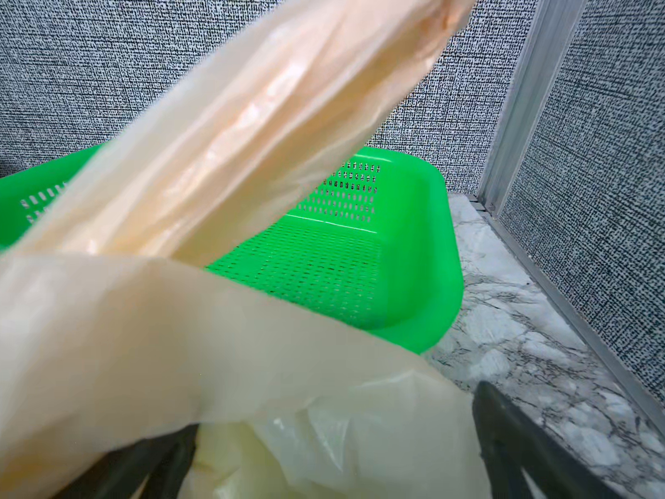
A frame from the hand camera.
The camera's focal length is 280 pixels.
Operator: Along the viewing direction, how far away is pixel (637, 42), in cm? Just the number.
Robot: 28.6
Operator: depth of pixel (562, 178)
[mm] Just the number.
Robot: 370
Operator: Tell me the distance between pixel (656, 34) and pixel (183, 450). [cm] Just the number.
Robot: 49.1
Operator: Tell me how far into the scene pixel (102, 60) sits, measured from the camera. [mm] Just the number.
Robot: 387
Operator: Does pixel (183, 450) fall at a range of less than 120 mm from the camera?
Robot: Yep.
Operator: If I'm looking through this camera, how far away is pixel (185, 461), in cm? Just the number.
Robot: 8.8
